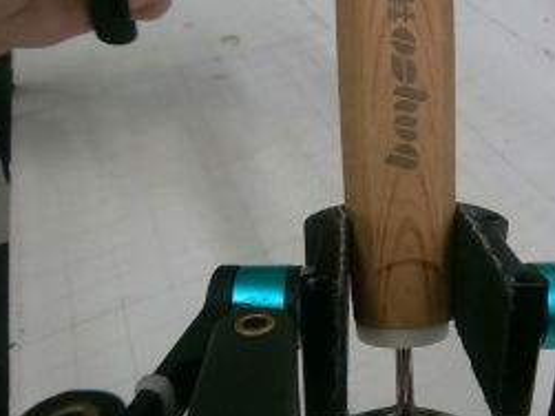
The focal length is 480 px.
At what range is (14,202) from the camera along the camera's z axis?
0.31 metres

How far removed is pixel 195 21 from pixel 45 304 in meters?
0.29

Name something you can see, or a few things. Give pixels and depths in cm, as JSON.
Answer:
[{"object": "handle", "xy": [396, 129], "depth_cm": 8.4}]

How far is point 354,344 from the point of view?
8.06 inches

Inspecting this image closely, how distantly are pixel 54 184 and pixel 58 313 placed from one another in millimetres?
101

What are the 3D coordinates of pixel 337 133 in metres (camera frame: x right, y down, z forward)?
(0.039, -0.047, 0.309)

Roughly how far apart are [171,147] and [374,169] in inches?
10.04

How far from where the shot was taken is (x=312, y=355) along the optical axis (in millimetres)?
82

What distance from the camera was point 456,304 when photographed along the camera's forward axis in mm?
96

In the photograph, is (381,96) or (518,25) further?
(518,25)

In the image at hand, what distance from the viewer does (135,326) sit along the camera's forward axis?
0.765 ft

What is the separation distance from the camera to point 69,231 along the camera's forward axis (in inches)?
11.23

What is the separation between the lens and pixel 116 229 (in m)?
0.28

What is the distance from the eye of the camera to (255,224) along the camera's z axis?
265mm

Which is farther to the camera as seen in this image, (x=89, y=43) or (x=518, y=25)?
(x=89, y=43)

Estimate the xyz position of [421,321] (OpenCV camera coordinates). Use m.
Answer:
(0.030, 0.024, 0.095)

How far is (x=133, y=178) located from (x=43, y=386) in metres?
0.13

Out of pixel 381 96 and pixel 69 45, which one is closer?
pixel 381 96
